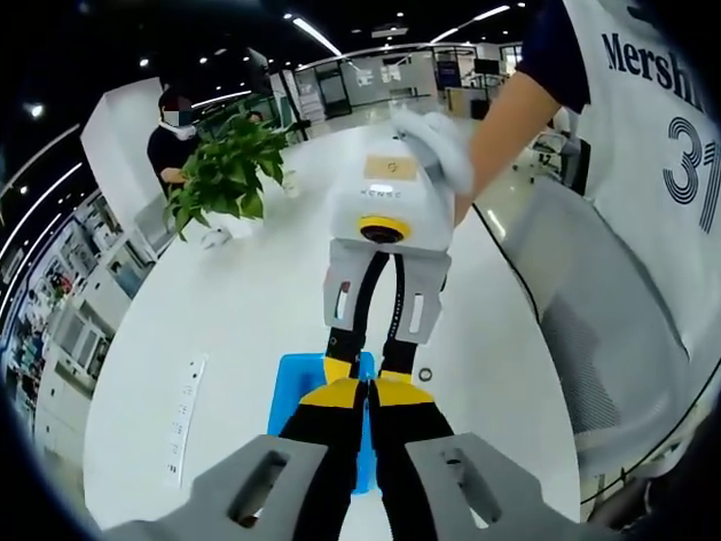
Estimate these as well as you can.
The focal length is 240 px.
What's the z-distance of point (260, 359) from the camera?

about 353 millimetres

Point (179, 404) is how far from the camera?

about 303 millimetres

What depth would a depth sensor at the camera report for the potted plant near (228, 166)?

about 464 millimetres

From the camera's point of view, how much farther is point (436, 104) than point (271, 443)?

about 4192 millimetres

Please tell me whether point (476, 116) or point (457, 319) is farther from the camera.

point (476, 116)

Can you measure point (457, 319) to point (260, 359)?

about 315 millimetres

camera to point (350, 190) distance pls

about 109 millimetres

